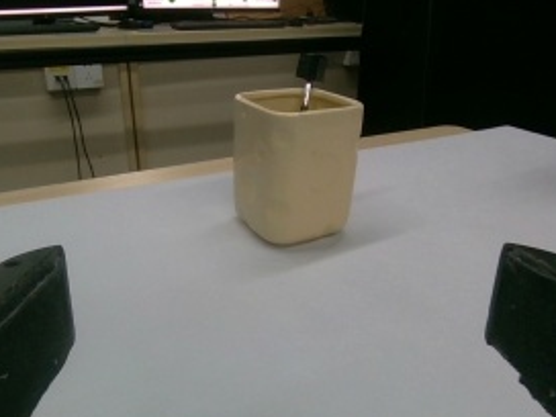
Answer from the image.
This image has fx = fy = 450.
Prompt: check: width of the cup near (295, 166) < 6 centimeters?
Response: nope

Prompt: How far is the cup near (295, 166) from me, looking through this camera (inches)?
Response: 12.7 inches from the camera.

